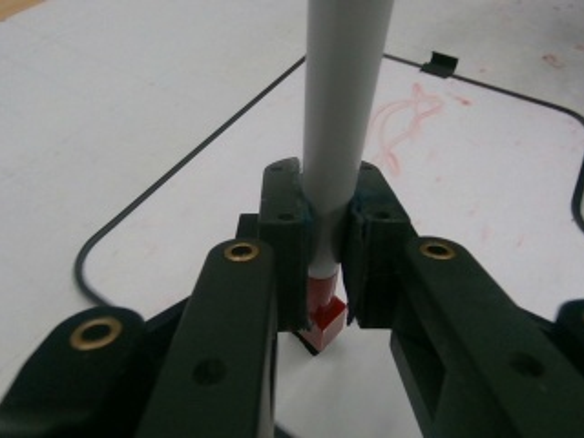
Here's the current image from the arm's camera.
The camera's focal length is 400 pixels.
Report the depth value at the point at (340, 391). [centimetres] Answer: The depth is 12.2 cm.
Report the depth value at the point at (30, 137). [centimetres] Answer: The depth is 20.6 cm.
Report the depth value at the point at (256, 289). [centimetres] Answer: The depth is 6.6 cm.
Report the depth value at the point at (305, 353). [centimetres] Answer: The depth is 13.0 cm.
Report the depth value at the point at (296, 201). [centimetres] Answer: The depth is 8.8 cm.
